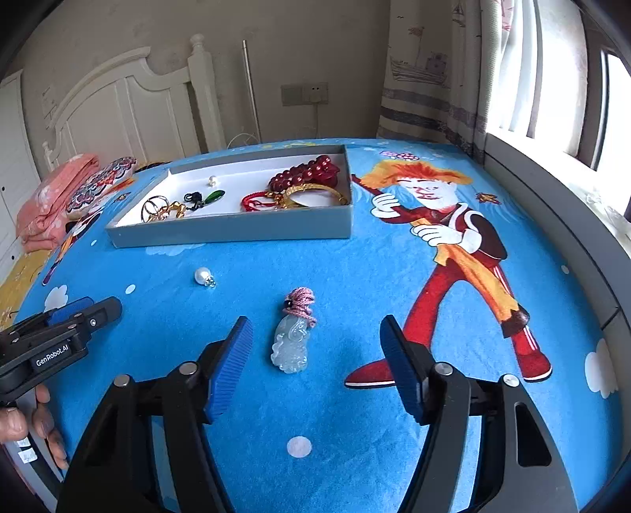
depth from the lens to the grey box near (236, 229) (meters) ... 0.206
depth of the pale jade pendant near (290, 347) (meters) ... 0.131
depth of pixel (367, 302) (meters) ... 0.162
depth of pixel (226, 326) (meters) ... 0.155
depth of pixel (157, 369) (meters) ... 0.129
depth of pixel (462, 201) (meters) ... 0.248
